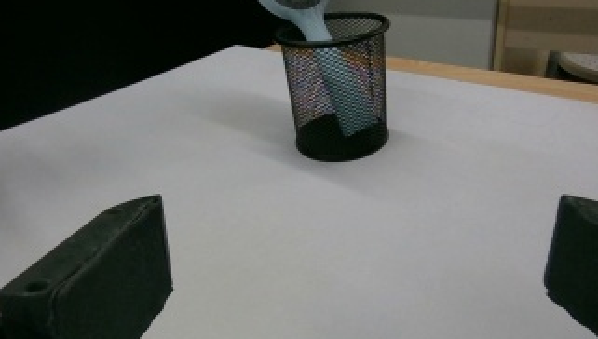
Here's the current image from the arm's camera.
1. Report the depth value at the cup at <336, 88>.
around 0.299 metres
2. Report the depth value at point <475, 51>.
around 1.427 metres
3. Report the depth value at point <332, 209>.
around 0.279 metres
4. Report the depth value at point <136, 66>.
around 1.014 metres
5. Report the depth value at point <140, 107>.
around 0.512 metres
6. Report the depth value at point <530, 13>.
around 1.278 metres
7. What's the range from the camera to point <97, 99>?
around 0.561 metres
8. Please tell me the depth of point <112, 202> as seen from the camera.
around 0.330 metres
